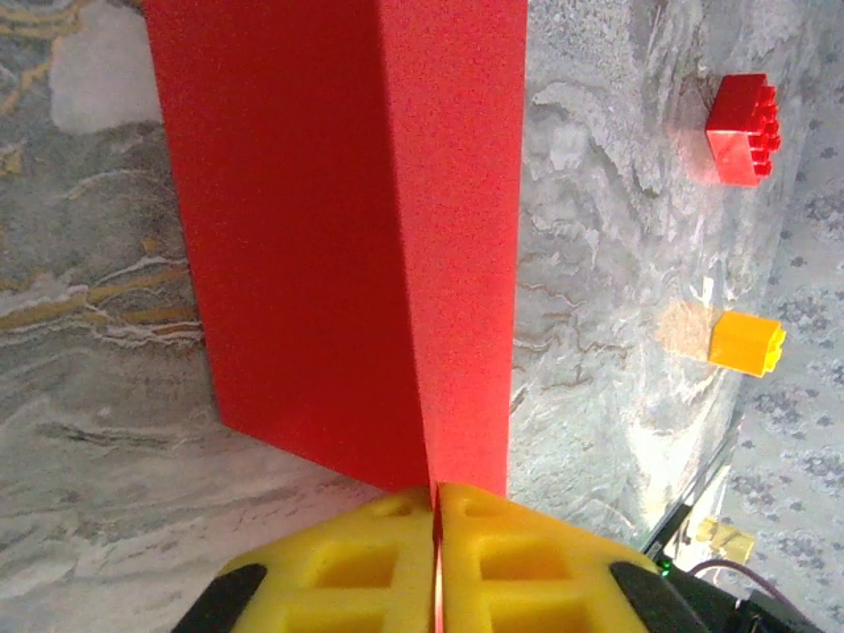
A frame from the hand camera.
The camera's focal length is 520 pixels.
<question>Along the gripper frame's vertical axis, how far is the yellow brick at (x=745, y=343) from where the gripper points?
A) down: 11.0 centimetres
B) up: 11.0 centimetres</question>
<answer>A</answer>
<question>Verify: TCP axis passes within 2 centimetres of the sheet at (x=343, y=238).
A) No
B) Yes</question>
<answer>A</answer>
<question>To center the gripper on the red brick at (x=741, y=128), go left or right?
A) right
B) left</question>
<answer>A</answer>
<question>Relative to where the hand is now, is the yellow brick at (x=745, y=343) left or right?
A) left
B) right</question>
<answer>B</answer>
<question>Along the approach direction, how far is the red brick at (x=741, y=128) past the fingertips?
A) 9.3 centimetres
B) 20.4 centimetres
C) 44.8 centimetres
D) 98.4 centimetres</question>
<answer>B</answer>
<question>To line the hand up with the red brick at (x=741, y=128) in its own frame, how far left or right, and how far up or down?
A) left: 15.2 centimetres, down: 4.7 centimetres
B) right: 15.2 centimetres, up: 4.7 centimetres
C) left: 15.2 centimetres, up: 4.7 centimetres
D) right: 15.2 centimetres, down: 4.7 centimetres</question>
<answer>B</answer>
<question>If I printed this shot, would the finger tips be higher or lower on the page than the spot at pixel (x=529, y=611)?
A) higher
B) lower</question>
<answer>A</answer>
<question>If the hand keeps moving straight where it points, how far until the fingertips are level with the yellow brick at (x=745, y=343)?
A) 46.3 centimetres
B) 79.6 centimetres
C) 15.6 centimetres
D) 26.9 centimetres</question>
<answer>D</answer>
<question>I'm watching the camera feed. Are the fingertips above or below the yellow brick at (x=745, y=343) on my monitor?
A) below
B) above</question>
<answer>A</answer>
